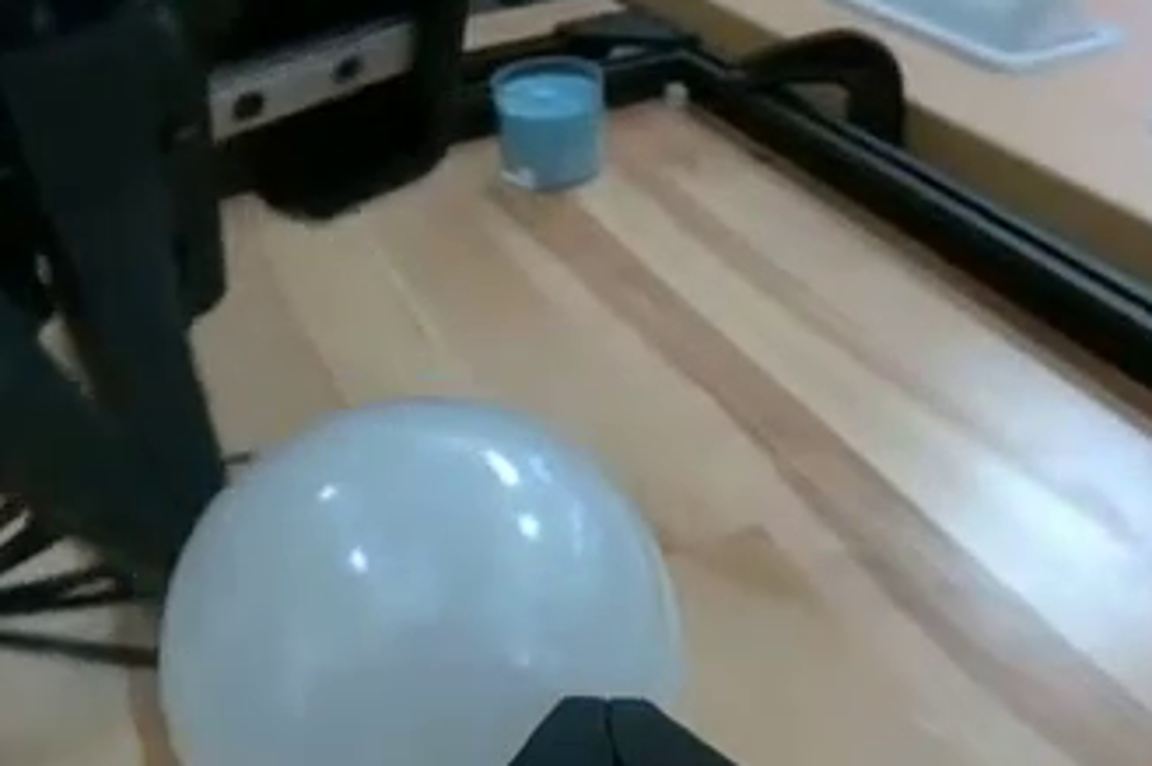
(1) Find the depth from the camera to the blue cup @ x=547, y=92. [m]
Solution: 0.51
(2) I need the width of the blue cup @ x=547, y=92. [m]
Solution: 0.04
